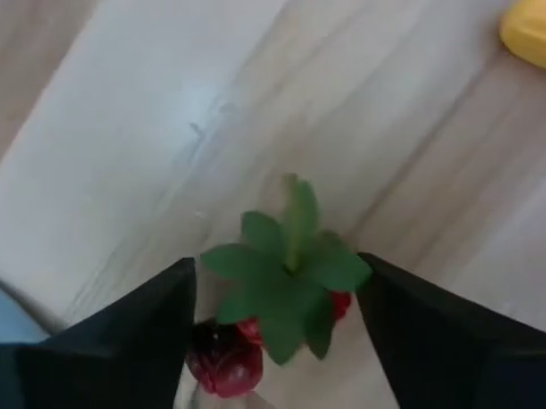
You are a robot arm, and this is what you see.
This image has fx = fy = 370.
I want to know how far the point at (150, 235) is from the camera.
Along the camera's viewing axis, the point at (150, 235) is 11.1 cm out.
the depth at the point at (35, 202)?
The estimated depth of the point at (35, 202) from the camera is 10.9 cm.
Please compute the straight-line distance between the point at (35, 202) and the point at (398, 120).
In the real scene, the point at (35, 202) and the point at (398, 120) are separated by 11.2 cm, point to point.
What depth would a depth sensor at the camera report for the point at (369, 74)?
From where the picture was taken, the point at (369, 74) is about 10.5 cm away.
